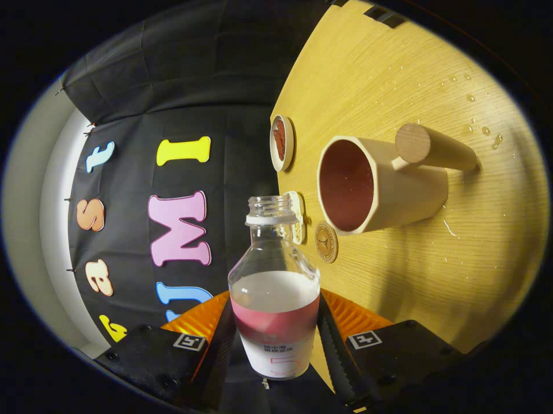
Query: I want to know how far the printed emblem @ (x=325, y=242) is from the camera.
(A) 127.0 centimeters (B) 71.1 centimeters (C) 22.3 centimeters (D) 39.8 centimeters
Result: D
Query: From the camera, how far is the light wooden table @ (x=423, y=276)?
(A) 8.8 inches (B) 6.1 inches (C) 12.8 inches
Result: B
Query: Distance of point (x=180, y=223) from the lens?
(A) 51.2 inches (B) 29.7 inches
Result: B
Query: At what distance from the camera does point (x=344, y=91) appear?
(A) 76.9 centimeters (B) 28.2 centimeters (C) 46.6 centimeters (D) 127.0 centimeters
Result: B
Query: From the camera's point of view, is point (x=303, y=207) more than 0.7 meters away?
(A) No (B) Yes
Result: A
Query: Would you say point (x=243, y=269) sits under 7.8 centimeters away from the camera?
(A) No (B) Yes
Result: A
